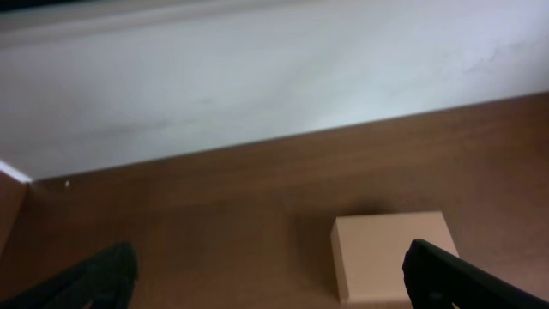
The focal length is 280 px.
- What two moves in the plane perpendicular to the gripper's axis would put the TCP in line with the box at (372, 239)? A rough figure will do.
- 17 centimetres right / 28 centimetres down
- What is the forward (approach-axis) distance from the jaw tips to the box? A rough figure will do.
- Roughly 31 centimetres
